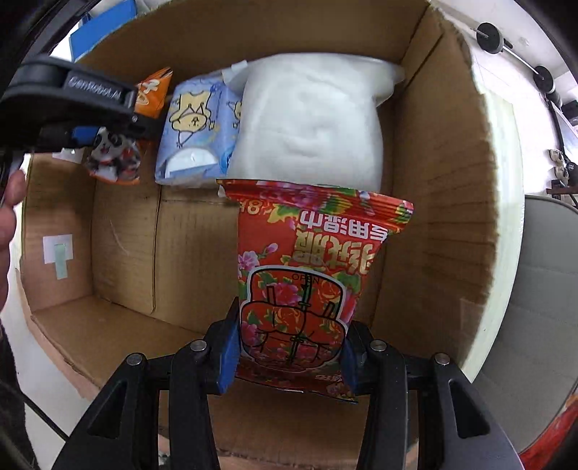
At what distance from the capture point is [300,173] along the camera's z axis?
128 millimetres

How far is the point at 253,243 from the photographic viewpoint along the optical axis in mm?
79

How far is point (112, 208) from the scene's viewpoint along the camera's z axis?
0.186 meters

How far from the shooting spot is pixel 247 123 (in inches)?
4.99

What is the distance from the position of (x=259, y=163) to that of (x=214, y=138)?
43mm

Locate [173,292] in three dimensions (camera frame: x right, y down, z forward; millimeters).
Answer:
(-108, 46, 190)

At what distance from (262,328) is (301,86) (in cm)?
14.2

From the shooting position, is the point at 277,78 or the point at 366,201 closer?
the point at 366,201

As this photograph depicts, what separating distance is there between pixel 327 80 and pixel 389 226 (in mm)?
112

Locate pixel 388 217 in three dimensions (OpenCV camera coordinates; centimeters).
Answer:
(3.4, -0.9, 7.0)

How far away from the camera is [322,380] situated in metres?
0.090

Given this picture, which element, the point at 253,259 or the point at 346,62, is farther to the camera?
the point at 346,62

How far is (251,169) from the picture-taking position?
0.423ft

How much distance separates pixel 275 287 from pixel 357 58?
159mm

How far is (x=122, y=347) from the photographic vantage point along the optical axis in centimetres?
13.7

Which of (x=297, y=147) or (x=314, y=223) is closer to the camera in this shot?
(x=314, y=223)

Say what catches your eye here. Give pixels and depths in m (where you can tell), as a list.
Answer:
- paper label [58, 253]
- white soft bag [311, 119]: 0.122 m
- red floral wipes pack [307, 271]: 0.077 m
- box floor [126, 260]: 0.192 m
- orange seed packet [151, 92]
- blue tissue pack [197, 130]: 0.137 m

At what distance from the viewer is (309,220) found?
0.073 m
